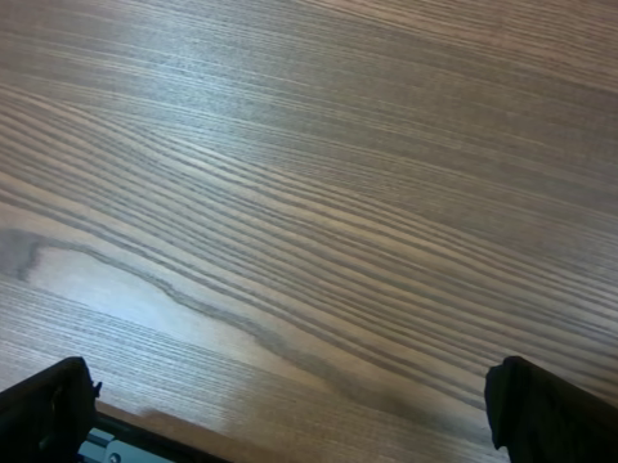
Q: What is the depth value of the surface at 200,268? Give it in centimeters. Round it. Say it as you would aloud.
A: Thirty-two centimetres.
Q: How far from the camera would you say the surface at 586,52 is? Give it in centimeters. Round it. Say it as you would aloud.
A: Twenty-nine centimetres.
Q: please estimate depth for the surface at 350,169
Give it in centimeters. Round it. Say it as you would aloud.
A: Thirty-one centimetres.
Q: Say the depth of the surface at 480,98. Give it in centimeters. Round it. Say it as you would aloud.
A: Twenty-nine centimetres.
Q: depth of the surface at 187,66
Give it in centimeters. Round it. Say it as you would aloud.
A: Thirty-one centimetres.
